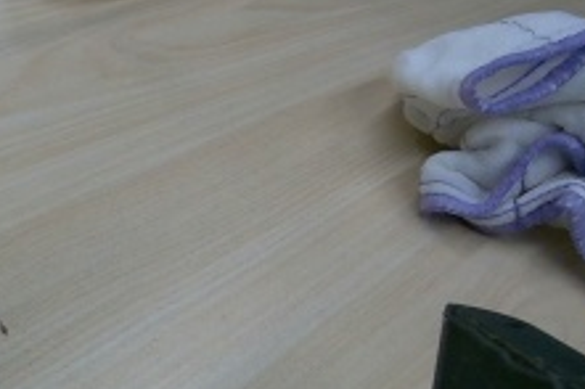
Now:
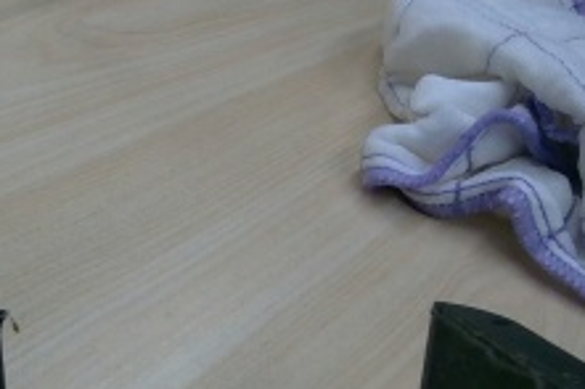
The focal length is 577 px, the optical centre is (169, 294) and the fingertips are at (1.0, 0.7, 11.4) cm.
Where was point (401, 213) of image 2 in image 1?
[453, 227]
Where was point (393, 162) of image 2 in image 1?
[451, 189]
